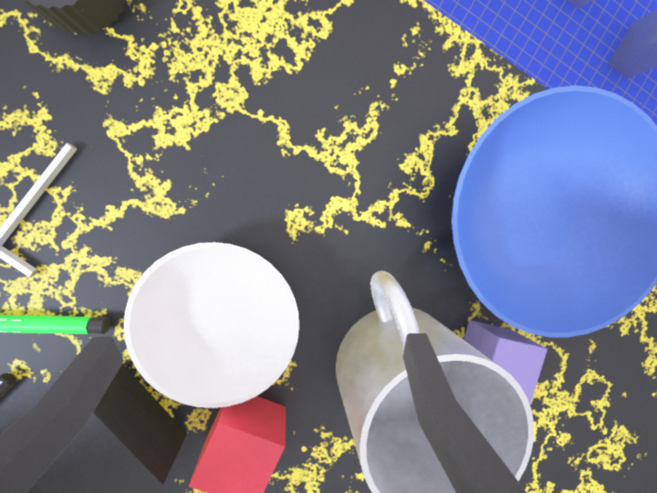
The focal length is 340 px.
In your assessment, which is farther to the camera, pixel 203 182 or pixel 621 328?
pixel 621 328

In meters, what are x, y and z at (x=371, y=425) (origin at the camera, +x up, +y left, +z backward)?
(-0.123, -0.030, -0.235)

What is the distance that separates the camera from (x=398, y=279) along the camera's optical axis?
0.244 m

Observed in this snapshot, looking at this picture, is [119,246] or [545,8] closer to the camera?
[119,246]

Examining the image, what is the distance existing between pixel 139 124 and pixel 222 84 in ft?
0.189

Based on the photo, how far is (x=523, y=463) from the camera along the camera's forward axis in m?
0.171

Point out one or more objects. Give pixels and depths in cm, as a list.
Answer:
- bowl [211,325]: 22.8 cm
- pen [54,324]: 21.1 cm
- hex key [27,205]: 20.8 cm
- block [242,448]: 19.9 cm
- mug [395,417]: 24.9 cm

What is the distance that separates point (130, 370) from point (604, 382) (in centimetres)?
35.4

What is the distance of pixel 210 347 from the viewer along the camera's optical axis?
0.230 m

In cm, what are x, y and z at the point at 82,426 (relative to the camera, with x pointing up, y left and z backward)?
(-4.9, 6.7, -9.4)

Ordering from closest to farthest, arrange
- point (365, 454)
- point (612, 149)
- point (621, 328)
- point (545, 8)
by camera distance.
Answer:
point (365, 454) < point (612, 149) < point (621, 328) < point (545, 8)

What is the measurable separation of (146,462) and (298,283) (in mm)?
133

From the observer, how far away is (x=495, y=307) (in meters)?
0.213

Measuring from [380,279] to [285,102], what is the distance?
0.131 meters

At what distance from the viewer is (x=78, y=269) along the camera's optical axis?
219 mm

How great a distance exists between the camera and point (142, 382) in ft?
0.757

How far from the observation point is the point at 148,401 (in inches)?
8.88

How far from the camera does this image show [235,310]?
0.229 metres
